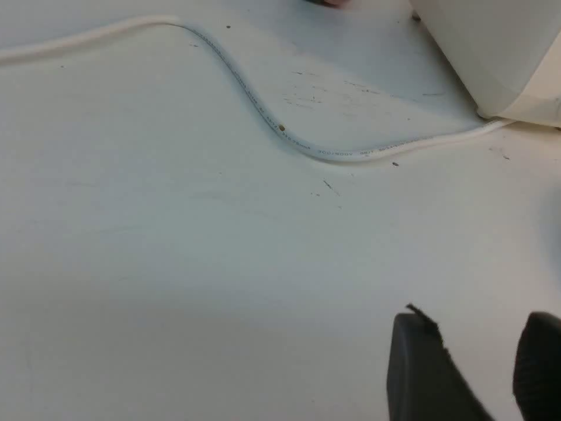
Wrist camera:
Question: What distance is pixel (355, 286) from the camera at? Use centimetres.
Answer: 26.6 centimetres.

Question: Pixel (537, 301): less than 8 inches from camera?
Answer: Nope.

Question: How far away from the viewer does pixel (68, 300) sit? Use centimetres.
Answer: 21.5 centimetres.

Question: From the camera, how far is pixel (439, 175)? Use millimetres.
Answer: 356 millimetres.

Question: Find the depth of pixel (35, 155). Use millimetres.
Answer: 265 millimetres.

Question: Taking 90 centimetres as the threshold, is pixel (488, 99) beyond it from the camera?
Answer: Nope.

